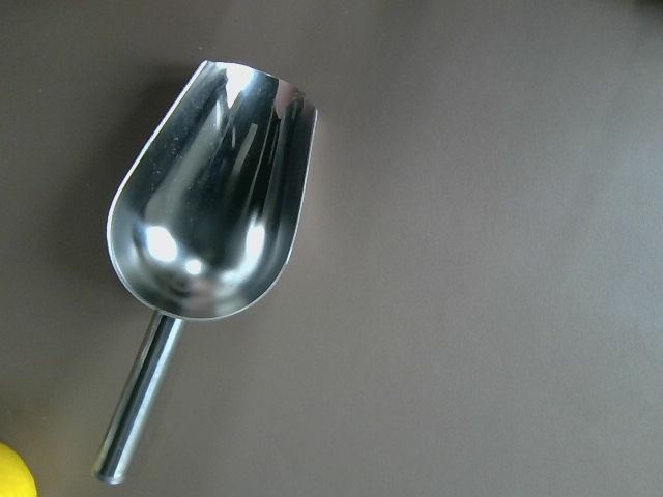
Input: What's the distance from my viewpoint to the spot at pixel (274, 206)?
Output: Roughly 0.269 m
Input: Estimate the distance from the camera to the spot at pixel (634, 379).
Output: Roughly 0.308 m
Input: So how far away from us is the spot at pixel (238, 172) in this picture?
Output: Roughly 0.272 m
